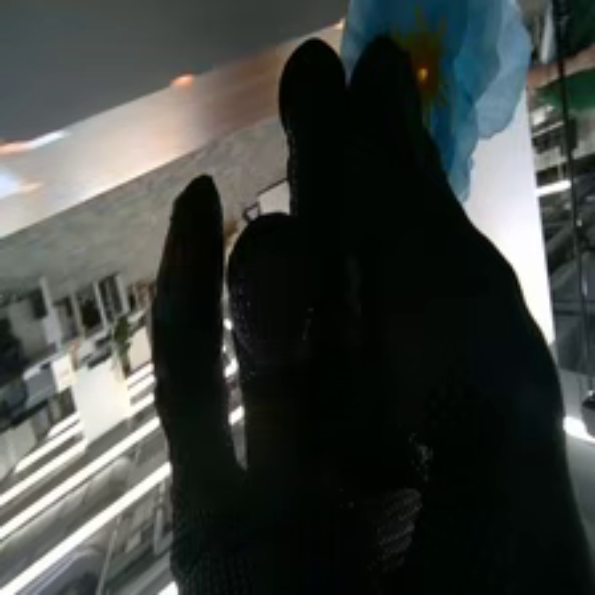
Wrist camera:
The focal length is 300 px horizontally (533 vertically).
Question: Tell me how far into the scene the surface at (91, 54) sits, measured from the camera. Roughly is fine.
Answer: 17 centimeters

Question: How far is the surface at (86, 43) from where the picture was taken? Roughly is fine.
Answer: 16 centimeters

